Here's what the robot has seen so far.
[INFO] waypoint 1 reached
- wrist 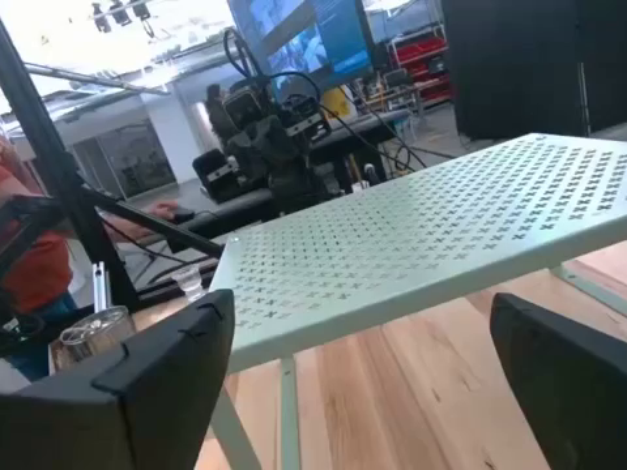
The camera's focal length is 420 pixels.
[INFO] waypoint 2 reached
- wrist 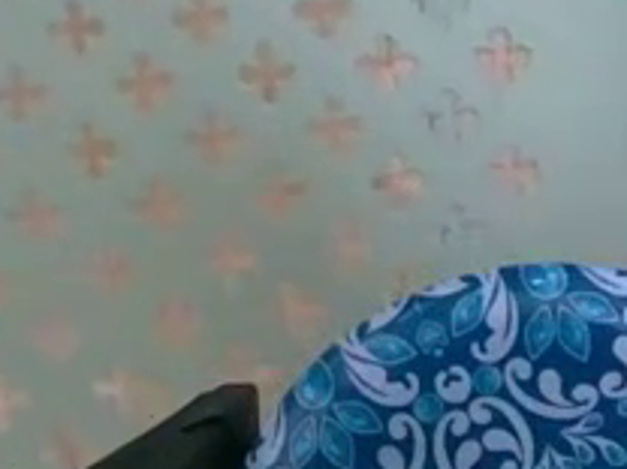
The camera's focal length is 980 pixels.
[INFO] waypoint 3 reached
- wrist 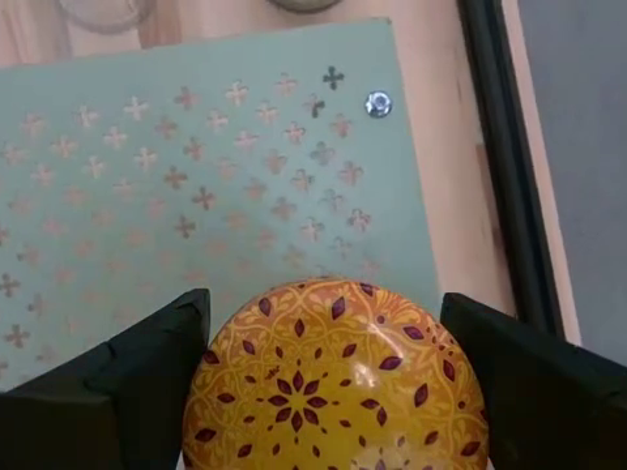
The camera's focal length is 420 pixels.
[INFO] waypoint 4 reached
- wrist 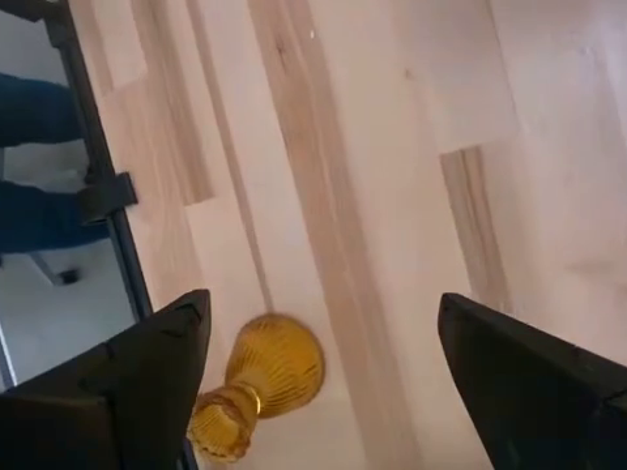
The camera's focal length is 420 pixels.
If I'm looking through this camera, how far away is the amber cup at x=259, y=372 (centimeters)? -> Approximately 26 centimetres.
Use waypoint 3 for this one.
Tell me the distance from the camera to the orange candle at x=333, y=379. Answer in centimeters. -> 8 centimetres from the camera.
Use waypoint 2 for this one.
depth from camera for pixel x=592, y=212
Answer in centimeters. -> 28 centimetres or so.
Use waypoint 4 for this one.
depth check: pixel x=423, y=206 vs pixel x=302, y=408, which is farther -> Pixel x=302, y=408 is the farther one.
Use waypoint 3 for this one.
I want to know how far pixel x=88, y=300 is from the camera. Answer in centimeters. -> Roughly 13 centimetres.
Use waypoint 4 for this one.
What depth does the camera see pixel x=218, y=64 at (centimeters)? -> 28 centimetres, roughly.
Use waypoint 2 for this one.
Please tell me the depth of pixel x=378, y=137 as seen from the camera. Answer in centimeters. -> About 28 centimetres.
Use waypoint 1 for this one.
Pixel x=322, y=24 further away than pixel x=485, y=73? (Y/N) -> N
